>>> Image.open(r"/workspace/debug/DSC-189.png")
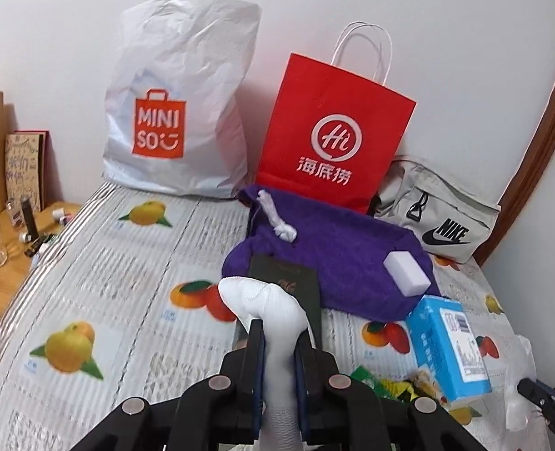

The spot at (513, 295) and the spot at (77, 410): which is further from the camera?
the spot at (513, 295)
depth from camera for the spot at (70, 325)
approx. 8.7 inches
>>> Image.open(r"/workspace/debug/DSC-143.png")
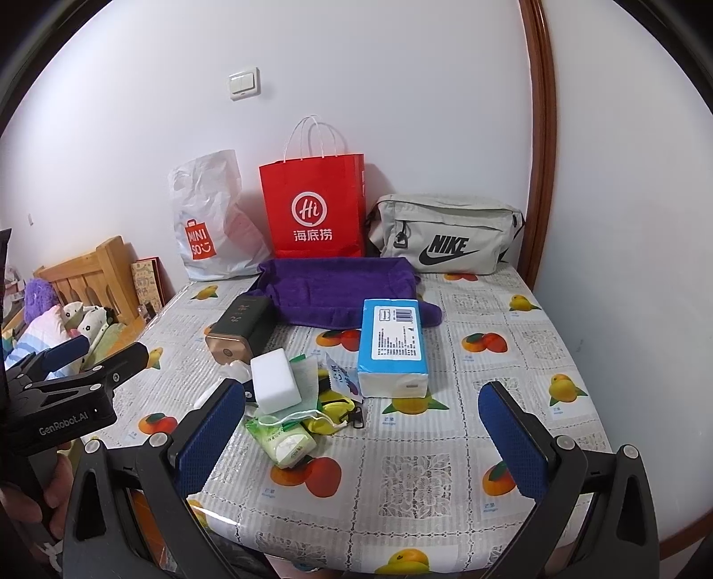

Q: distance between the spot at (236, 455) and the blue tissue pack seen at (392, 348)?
approx. 9.8 inches
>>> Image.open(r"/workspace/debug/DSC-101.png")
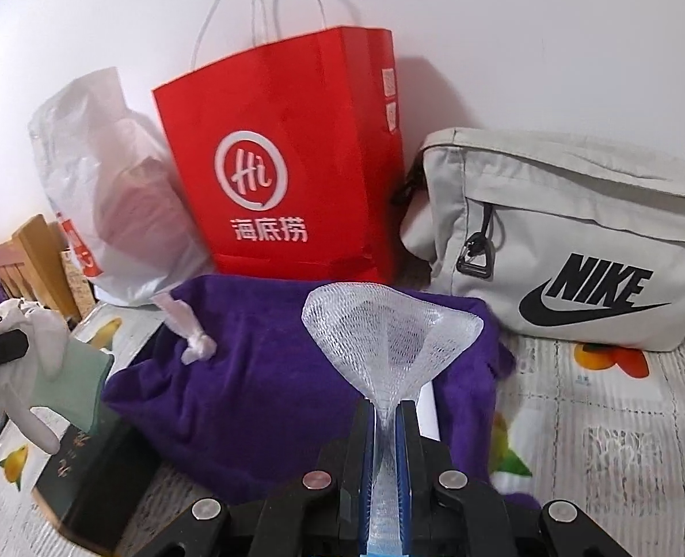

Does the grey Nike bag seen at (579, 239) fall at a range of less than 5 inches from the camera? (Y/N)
N
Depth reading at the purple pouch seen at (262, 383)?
approx. 12.2 inches
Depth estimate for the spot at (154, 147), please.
approx. 17.7 inches
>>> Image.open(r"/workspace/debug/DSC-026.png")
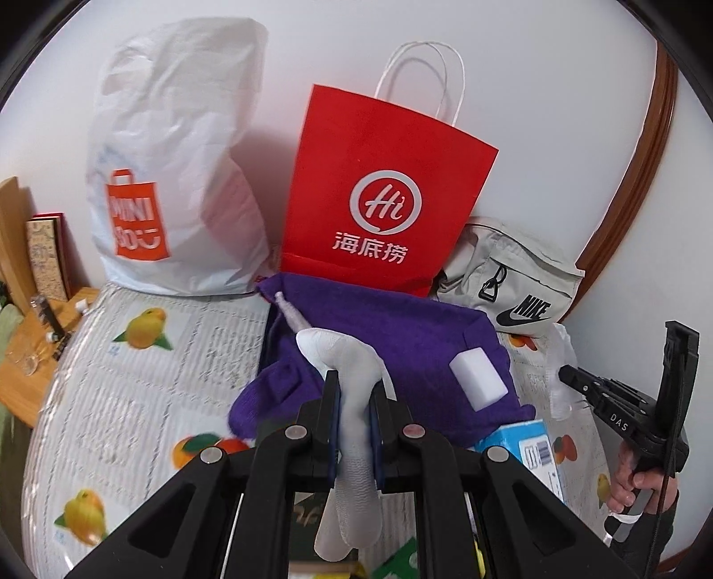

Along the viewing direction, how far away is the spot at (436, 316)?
approx. 15.9 inches
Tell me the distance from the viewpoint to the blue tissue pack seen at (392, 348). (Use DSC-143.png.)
approx. 14.1 inches
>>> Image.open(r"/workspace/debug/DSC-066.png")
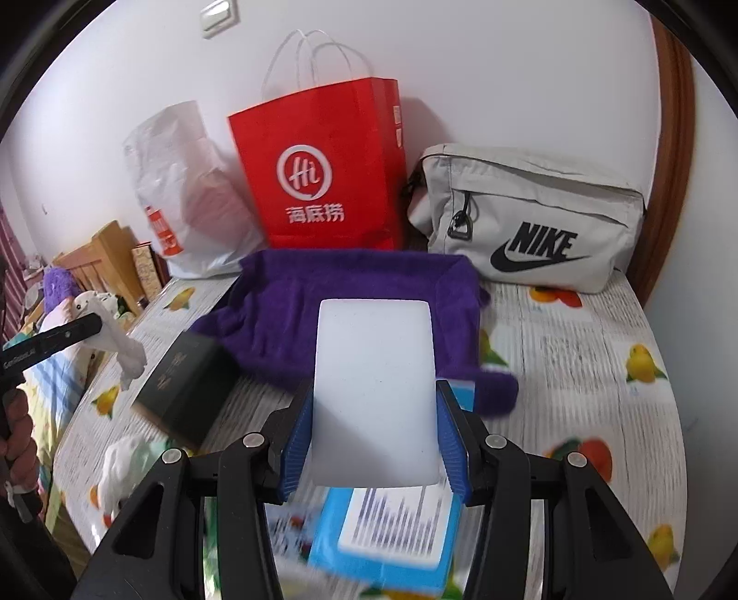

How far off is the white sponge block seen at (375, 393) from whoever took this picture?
approx. 4.3 inches
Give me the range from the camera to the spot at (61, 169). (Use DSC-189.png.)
approx. 22.4 inches
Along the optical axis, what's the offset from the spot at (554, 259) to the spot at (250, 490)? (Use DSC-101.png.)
approx. -2.0 inches
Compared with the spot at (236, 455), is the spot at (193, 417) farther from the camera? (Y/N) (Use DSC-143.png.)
N
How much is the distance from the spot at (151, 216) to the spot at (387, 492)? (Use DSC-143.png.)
approx. 41.5 inches
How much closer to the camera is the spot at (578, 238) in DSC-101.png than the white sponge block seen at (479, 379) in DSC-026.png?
3.4 inches
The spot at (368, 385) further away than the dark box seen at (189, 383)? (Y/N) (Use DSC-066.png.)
N
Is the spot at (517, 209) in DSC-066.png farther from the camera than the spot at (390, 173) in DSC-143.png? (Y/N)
N
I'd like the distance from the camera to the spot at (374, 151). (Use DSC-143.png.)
approx. 24.8 inches
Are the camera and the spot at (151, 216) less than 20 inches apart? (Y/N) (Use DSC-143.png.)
N
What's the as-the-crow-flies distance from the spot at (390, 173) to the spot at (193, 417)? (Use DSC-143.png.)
approx. 27.8 inches
